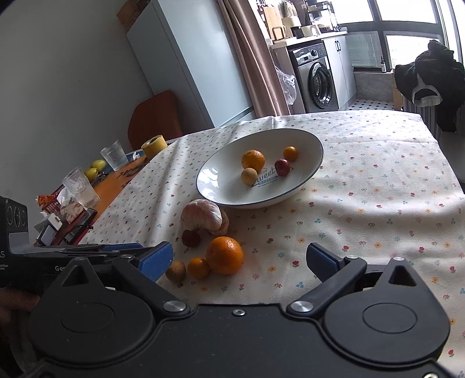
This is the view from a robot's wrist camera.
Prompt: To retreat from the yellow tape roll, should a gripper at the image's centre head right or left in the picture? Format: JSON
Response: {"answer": "right"}

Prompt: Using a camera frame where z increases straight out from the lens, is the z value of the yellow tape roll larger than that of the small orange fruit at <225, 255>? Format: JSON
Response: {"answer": "yes"}

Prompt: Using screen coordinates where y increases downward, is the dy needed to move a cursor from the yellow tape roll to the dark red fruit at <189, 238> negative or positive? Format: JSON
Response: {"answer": "positive"}

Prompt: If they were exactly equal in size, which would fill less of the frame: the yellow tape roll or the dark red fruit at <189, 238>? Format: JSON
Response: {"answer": "the yellow tape roll"}

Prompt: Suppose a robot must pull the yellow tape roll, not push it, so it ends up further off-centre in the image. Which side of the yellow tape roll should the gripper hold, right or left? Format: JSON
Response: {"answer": "left"}

